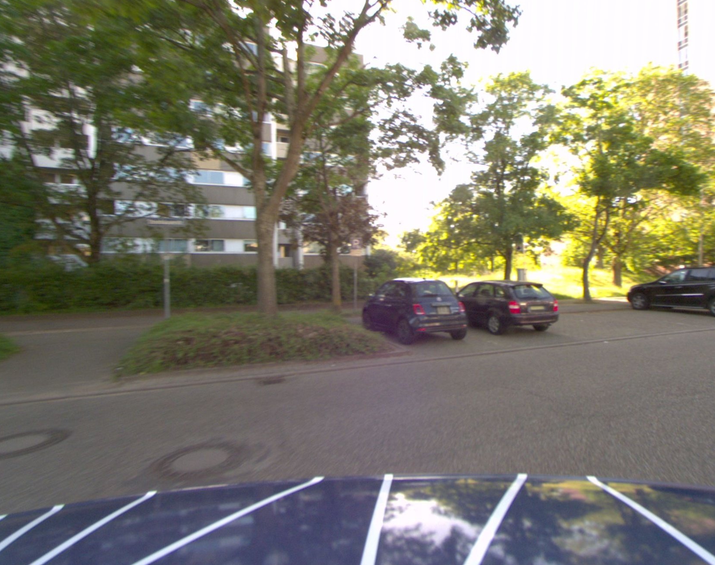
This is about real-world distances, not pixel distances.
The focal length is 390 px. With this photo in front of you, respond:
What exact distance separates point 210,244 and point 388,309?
2842cm

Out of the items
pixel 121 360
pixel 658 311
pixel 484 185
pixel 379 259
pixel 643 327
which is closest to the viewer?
pixel 121 360

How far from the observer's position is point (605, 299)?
869 inches

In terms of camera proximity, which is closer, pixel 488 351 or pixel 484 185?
pixel 488 351

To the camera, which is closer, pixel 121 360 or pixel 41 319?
pixel 121 360

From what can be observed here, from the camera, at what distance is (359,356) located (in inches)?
305

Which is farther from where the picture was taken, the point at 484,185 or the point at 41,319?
the point at 484,185

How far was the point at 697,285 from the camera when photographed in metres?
13.1

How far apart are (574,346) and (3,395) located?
35.4ft

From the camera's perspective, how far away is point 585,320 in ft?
43.1

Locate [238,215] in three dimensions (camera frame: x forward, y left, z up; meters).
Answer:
(35.37, 10.10, 5.91)

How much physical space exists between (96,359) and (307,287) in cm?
980

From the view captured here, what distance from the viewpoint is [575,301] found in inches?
795

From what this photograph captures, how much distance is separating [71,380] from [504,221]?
17166 mm

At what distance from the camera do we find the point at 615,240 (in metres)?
25.0

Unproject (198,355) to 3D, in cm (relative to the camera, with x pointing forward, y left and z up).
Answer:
(760, 288, -134)

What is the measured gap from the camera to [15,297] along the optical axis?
14815mm

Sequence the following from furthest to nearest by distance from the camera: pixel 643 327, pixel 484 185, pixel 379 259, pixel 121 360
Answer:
pixel 379 259 → pixel 484 185 → pixel 643 327 → pixel 121 360

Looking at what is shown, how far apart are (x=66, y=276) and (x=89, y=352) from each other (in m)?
7.77

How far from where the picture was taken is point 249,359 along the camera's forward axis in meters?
7.33

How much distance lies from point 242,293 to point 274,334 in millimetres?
9394

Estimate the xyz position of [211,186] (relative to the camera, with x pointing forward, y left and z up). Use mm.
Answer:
(34463, 12149, 8154)

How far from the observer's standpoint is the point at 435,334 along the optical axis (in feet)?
28.3
